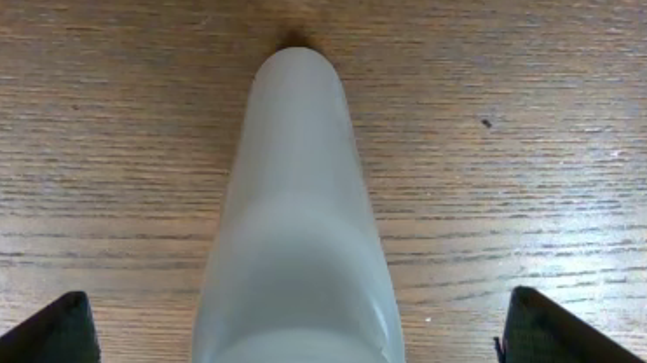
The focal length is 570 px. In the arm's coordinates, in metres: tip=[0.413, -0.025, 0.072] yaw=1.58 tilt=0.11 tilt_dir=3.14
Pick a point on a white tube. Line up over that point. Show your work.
White tube: at (297, 351)
Spot straight below the gripper: (302, 139)
Error right in the picture ≈ 0.000 m
Error up in the picture ≈ 0.012 m (measured in the arm's xy plane; from this camera angle, the point appears below the landing spot)
Picture right, in the arm's axes = (cos(yaw), sin(yaw)) = (cos(1.58), sin(1.58)) = (-0.009, 1.000)
Picture up, in the arm's axes = (-sin(yaw), cos(yaw)) = (-1.000, -0.009)
Move = error right * picture right + error up * picture up = 0.000 * (-0.009, 1.000) + 0.012 * (-1.000, -0.009) = (-0.012, 0.000) m
Target = tip + move = (0.413, -0.025) + (-0.012, 0.000) = (0.401, -0.025) m
Length of the move = sqrt((-0.012)^2 + 0.000^2) = 0.012 m
Lined up before the move (within 0.02 m)? 0.012 < 0.02, so yes
